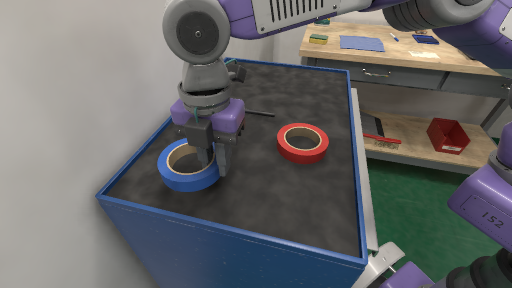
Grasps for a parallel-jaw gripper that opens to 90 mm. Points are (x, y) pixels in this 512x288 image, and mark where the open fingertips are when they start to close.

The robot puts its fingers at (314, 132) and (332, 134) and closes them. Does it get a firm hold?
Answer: No

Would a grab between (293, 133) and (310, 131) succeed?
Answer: No

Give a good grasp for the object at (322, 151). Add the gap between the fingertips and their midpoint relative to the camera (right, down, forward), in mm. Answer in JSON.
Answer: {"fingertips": [[312, 146], [332, 149]], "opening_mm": 43, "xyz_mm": [147, 9, 521]}

